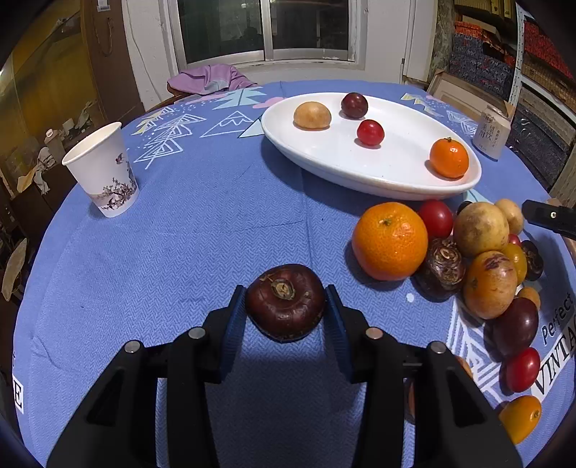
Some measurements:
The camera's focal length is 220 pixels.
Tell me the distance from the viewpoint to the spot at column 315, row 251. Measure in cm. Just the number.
14.6
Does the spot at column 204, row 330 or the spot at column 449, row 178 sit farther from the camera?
spot at column 449, row 178
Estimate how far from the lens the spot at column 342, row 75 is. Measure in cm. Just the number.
106.5
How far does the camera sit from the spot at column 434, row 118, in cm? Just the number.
33.2
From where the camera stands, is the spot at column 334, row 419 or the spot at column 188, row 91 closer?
spot at column 334, row 419
